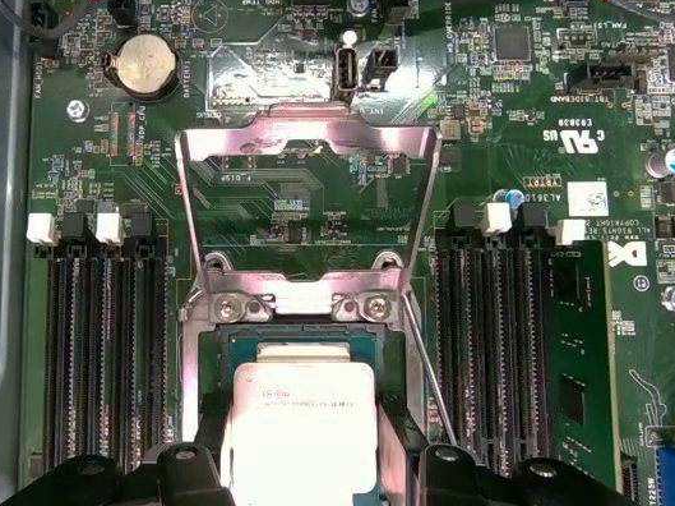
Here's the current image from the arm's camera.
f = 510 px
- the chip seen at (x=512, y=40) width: 12 millimeters
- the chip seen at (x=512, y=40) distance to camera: 170 millimeters
